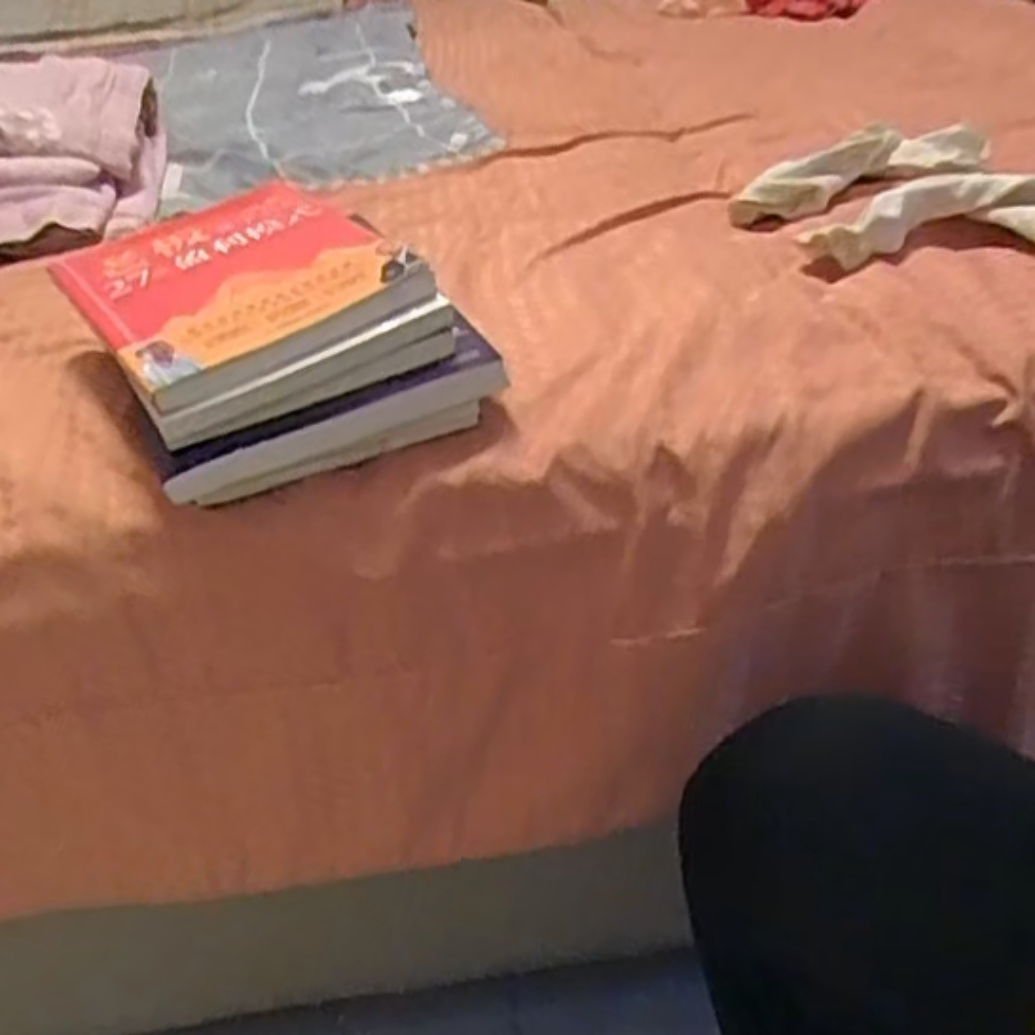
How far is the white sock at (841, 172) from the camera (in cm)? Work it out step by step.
Edge pixels: (727, 210), (986, 139)
Real size ≈ 18.5 cm
Size in the image = √((986 - 727)² + (210 - 139)²) = 269 px
Focal length ≈ 1100 px
Depth = focal length · real size / size in the image = 1100 · 18.5 / 269 = 75.7 cm
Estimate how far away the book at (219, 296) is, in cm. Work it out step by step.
Edge pixels: (51, 268), (435, 288)
Real size ≈ 20.5 cm
Size in the image = √((435 - 51)² + (288 - 268)²) = 385 px
Depth = focal length · real size / size in the image = 1100 · 20.5 / 385 = 58.6 cm
